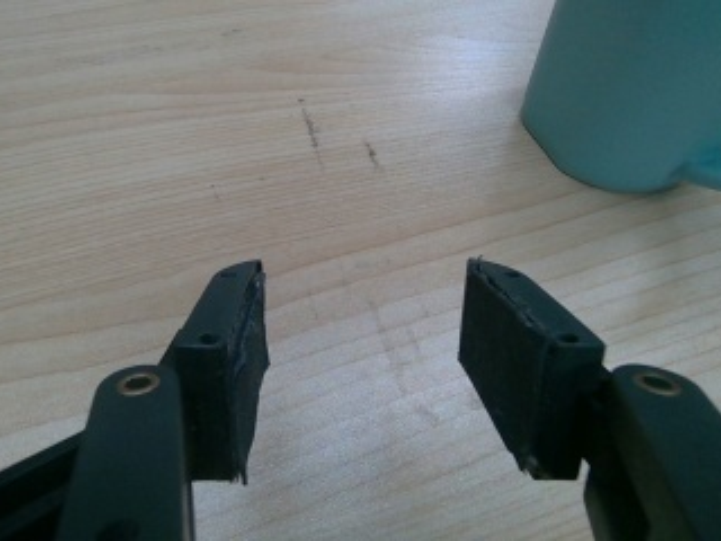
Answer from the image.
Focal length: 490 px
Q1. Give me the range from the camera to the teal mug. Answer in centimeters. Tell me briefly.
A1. Roughly 16.4 cm from the viewpoint.

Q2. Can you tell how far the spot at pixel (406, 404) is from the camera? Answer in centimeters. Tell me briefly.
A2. Somewhere near 15.1 cm.

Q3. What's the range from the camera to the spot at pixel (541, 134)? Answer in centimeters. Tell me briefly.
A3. Roughly 20.6 cm from the viewpoint.

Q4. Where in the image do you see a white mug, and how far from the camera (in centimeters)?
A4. I don't see a white mug.

